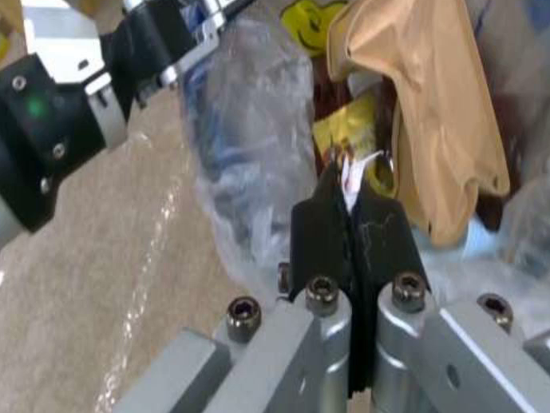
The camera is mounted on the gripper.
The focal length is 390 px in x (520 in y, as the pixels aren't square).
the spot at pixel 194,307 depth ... 70.8cm.
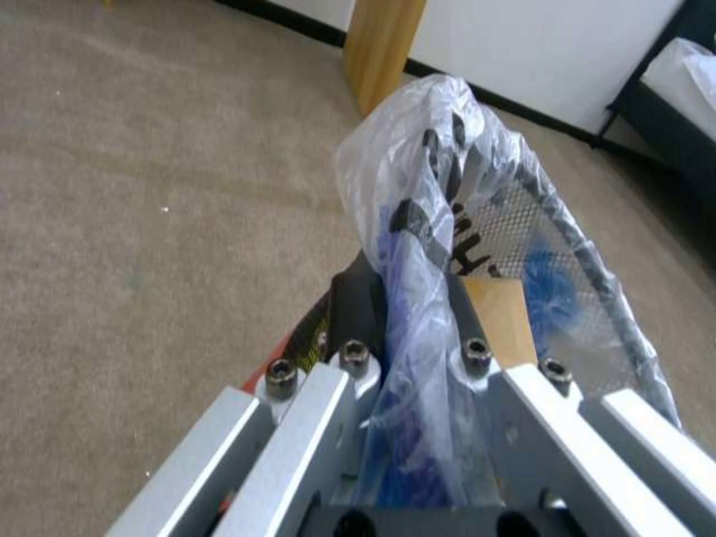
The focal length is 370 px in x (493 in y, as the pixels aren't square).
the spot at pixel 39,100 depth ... 67.8cm.
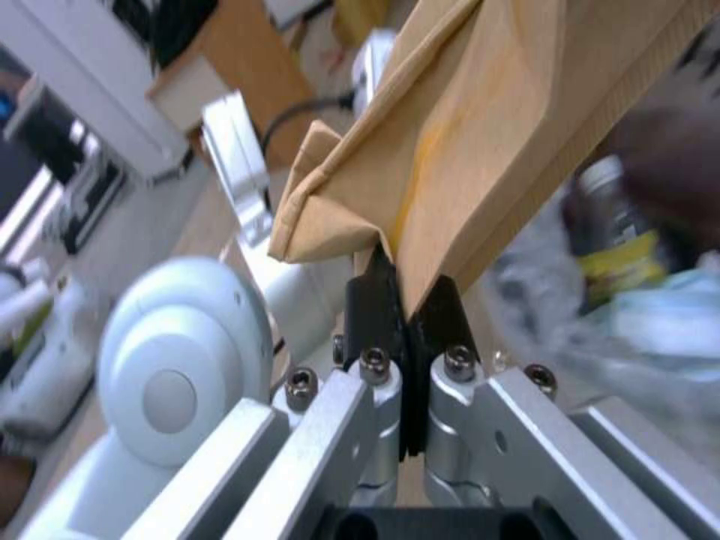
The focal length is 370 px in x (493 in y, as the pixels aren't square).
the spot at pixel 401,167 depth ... 14.5cm.
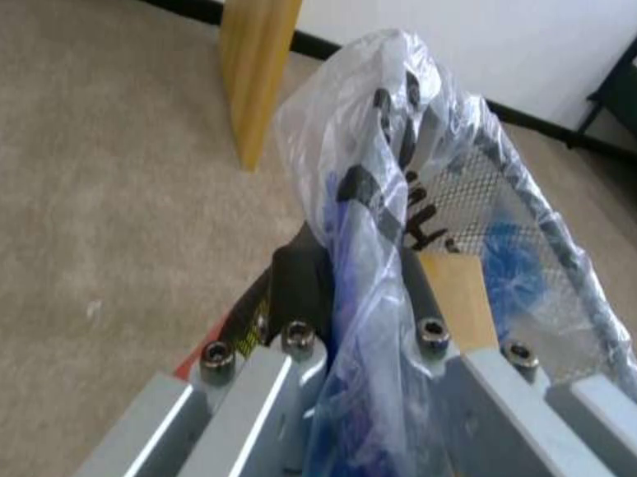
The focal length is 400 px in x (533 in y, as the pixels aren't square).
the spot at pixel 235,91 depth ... 87.1cm.
